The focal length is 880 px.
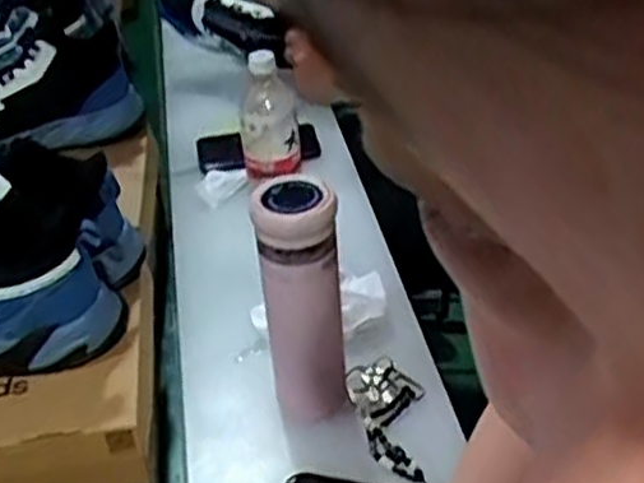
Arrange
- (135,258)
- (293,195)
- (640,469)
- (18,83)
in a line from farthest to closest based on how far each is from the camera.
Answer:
(18,83), (135,258), (293,195), (640,469)

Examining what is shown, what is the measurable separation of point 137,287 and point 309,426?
223mm

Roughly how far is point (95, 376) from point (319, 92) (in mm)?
661

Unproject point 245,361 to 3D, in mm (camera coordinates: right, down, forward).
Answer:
(-75, 118, 863)

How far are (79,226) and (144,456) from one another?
0.656 ft

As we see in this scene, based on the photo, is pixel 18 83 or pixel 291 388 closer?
pixel 291 388

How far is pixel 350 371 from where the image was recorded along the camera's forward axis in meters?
0.818

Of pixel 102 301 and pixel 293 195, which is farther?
pixel 102 301

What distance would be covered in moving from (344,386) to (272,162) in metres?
0.330

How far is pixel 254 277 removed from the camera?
3.794ft

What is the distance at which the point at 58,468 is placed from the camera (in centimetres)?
69.2

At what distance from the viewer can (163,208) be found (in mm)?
1106

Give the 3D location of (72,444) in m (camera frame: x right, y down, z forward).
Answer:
(-0.198, 0.160, 0.691)

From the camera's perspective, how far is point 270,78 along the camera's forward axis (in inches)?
40.34

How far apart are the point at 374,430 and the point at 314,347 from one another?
0.309ft

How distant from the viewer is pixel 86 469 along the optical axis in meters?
0.696

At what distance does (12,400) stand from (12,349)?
4.2 cm

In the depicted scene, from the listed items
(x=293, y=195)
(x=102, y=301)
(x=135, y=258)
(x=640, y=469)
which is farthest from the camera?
(x=135, y=258)

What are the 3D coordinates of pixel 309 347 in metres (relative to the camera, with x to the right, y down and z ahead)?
(-0.011, 0.089, 0.743)

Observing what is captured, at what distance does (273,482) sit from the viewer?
28.99 inches

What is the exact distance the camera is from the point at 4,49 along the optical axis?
1098 millimetres

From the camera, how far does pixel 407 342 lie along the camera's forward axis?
0.847 m

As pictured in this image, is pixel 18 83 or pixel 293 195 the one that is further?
pixel 18 83
